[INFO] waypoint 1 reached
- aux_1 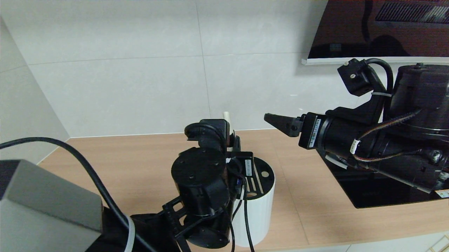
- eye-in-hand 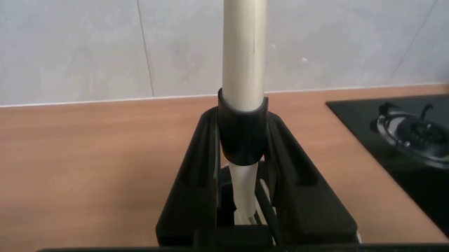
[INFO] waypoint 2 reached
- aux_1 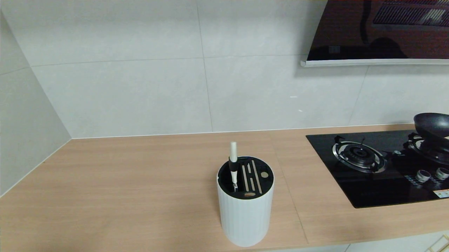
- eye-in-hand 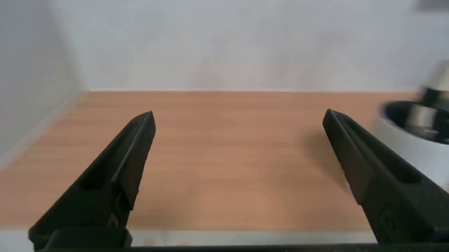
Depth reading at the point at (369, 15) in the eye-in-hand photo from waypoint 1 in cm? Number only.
61.9

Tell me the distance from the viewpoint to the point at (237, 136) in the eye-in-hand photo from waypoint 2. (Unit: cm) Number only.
67.2

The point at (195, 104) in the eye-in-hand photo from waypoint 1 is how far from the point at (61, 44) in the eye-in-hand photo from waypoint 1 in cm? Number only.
34.3

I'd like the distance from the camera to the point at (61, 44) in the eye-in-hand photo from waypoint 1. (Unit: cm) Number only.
52.7

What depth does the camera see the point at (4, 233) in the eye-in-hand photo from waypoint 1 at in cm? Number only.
34.4

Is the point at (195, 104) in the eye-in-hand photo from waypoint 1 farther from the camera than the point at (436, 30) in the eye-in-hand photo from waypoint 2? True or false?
false

